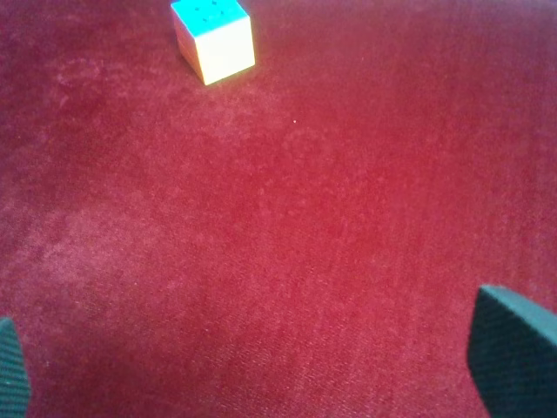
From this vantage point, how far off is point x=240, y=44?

Estimated at 52.4cm.

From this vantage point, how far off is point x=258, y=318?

Estimated at 39.8cm.

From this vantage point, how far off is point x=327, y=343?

Estimated at 38.6cm.

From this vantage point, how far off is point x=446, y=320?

Estimated at 39.4cm.

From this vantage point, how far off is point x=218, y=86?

Estimated at 53.2cm.

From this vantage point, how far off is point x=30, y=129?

Estimated at 50.5cm.

